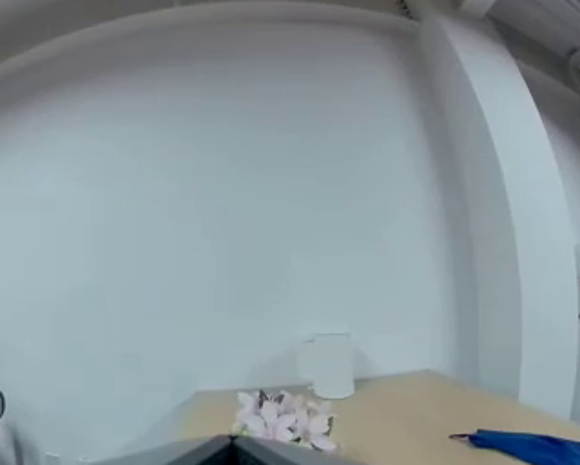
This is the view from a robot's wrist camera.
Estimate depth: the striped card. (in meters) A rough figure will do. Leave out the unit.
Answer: Not in frame.
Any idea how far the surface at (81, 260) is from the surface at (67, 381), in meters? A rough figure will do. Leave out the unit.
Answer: 0.54
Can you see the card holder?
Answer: No.
